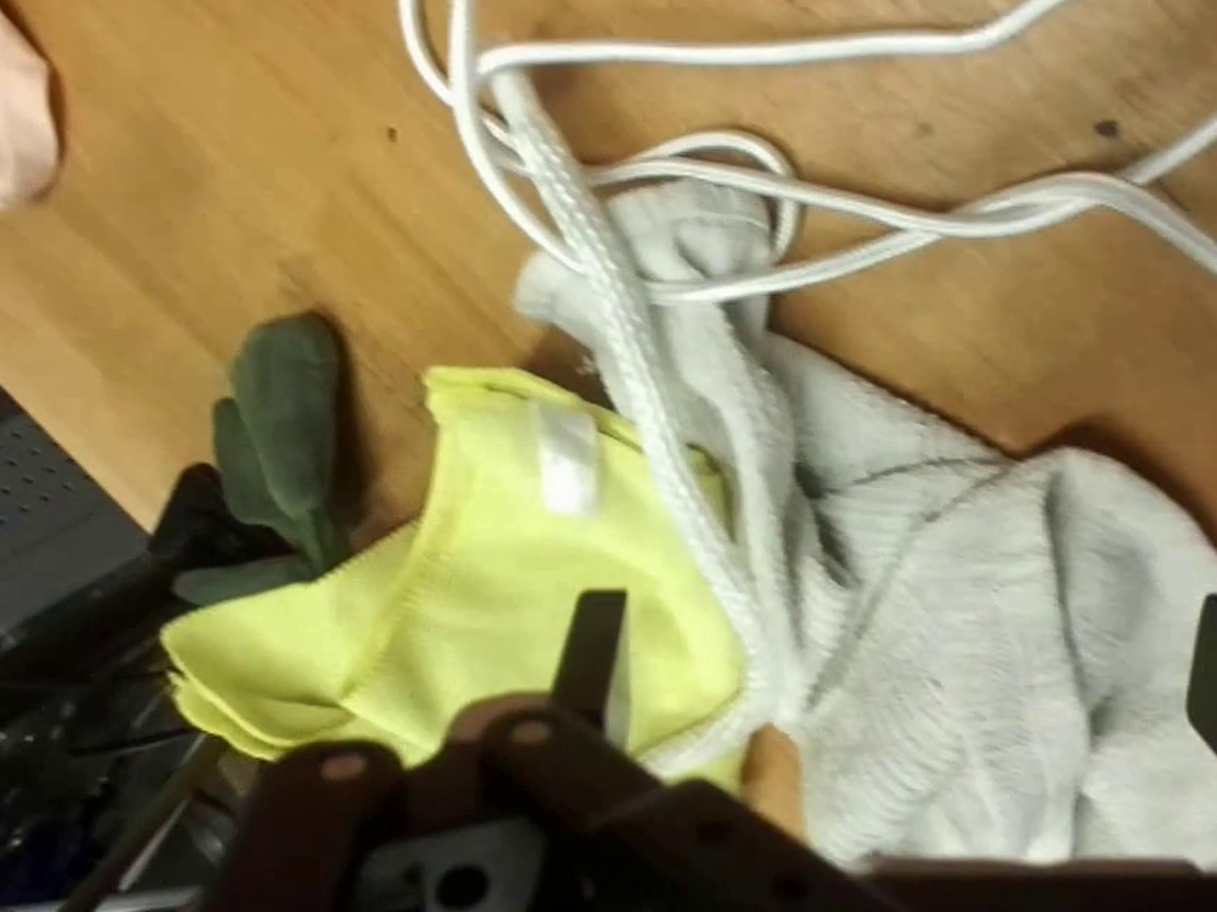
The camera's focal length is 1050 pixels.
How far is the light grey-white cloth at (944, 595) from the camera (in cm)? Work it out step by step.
Actual size ≈ 12.8 cm
Edges: (777, 624), (1214, 549)
Apparent size = √((1214 − 777)² + (624 − 549)²) = 443 px
Depth = focal length × actual size / apparent size = 1050 × 12.8 / 443 = 30.3 cm
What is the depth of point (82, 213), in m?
0.458
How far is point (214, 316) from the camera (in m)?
0.451
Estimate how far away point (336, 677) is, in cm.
38.6
